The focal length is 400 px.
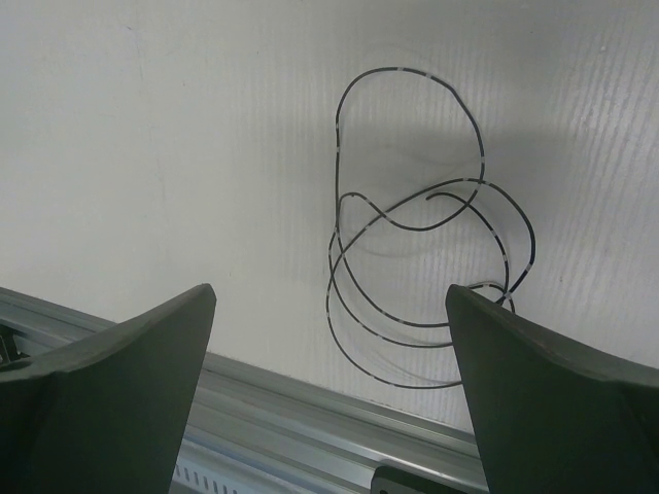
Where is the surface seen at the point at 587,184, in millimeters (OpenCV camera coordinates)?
(113, -30, 175)

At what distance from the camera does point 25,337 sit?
0.42m

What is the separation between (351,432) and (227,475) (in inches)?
5.86

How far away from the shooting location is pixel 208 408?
334mm

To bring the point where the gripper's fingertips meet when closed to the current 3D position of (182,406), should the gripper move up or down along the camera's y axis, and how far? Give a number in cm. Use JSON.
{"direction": "down", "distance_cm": 2.9}

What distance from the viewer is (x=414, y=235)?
0.702ft

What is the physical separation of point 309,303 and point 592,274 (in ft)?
0.51

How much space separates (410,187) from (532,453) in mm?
142

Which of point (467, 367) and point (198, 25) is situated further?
point (198, 25)

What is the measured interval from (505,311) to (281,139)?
157 millimetres

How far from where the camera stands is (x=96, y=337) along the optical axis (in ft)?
0.32

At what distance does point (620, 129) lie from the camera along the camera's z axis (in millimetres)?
165

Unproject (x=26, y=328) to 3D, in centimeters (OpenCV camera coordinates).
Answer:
(-31.4, 7.8, 41.0)

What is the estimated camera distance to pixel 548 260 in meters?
0.19

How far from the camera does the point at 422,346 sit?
23.4cm

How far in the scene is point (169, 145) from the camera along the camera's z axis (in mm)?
259

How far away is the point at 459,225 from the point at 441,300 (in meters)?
0.04

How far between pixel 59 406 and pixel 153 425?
0.04m

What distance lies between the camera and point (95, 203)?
306 mm

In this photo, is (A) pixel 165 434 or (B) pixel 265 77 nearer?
(A) pixel 165 434

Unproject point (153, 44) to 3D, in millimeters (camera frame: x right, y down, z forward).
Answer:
(-106, -125, 239)

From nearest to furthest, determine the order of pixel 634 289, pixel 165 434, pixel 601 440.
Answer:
pixel 601 440 → pixel 165 434 → pixel 634 289

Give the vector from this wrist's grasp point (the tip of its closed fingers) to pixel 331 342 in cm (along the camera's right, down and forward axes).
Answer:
(0.2, 4.0, 11.1)

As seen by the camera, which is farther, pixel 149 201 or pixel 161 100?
pixel 149 201

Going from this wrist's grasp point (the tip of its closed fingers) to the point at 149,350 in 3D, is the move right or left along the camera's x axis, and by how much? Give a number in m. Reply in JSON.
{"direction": "left", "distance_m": 0.044}

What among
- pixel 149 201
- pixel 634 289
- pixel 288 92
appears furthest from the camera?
pixel 149 201

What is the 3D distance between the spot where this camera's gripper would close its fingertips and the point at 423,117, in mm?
104
